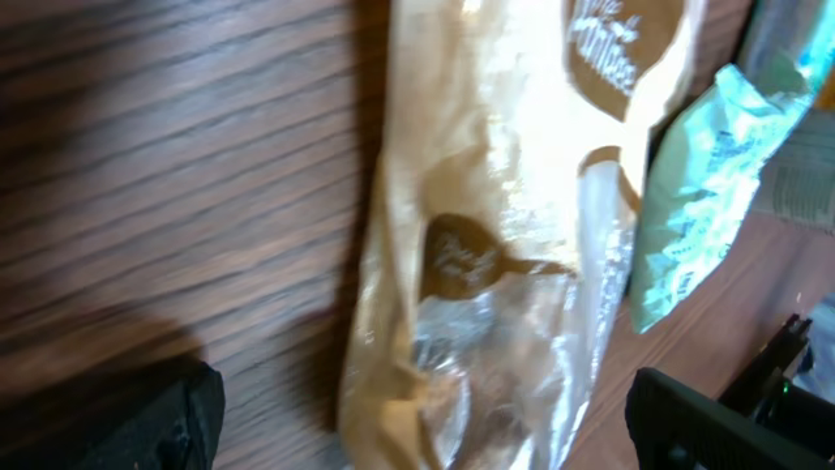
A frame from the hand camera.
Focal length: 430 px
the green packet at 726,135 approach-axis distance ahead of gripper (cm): 9.0
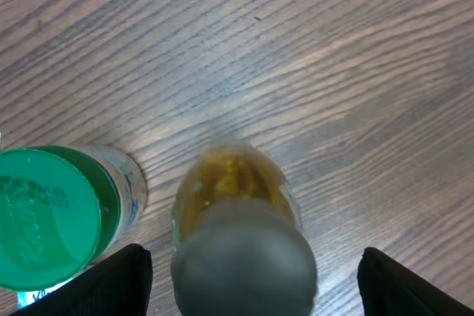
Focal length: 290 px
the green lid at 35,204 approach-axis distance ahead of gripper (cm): 3.5
